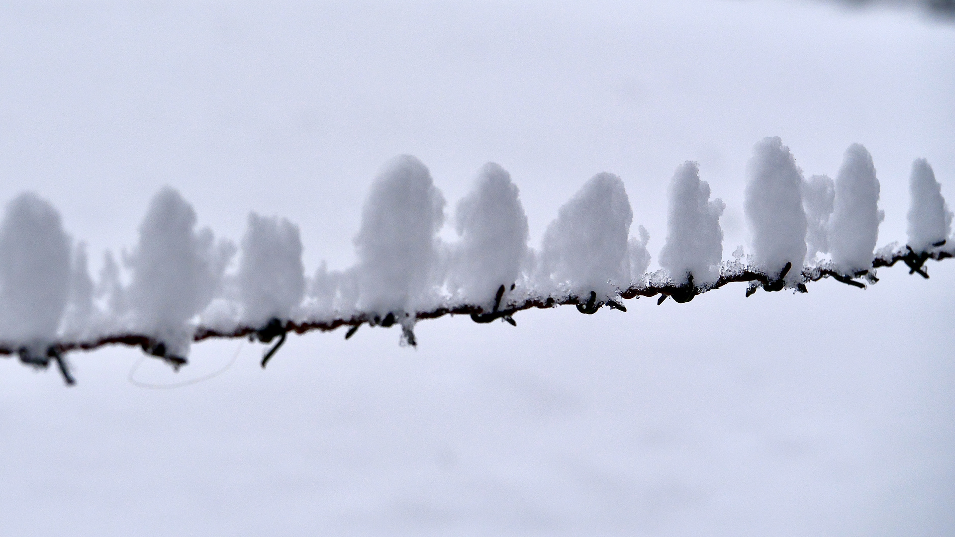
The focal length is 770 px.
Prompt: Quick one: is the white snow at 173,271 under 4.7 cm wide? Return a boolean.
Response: true

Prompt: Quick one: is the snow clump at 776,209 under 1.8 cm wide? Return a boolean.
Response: false

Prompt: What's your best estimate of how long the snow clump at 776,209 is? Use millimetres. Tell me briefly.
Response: Taking its longest dimension, the snow clump at 776,209 measures about 81 mm.

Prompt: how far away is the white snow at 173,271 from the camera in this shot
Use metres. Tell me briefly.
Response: From the viewpoint of this photo, the white snow at 173,271 is 0.302 m away.

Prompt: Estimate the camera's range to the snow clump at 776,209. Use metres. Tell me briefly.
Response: From where the picture was taken, the snow clump at 776,209 is about 0.440 m away.

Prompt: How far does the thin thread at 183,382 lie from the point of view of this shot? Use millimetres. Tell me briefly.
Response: The estimated depth of the thin thread at 183,382 from the camera is 347 mm.

